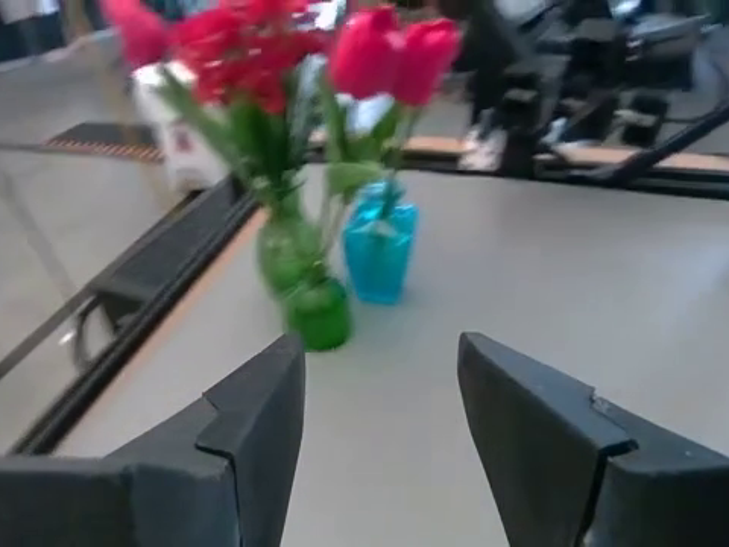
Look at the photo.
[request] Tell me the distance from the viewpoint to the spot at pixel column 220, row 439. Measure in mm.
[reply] 61 mm.
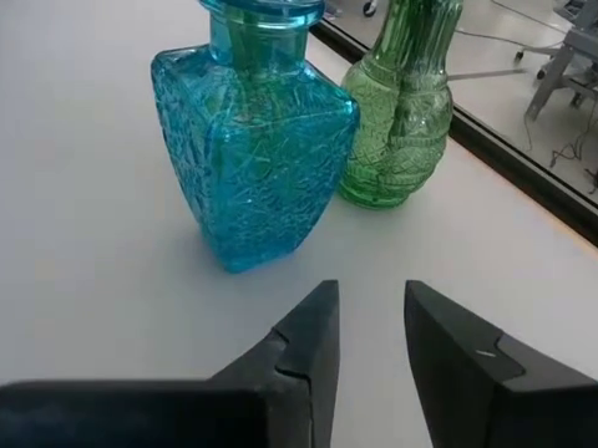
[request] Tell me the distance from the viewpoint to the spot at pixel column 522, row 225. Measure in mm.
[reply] 271 mm.
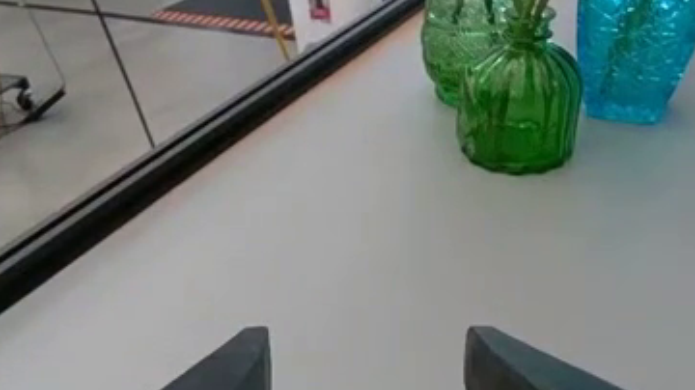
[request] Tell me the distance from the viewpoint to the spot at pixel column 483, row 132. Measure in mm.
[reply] 364 mm.
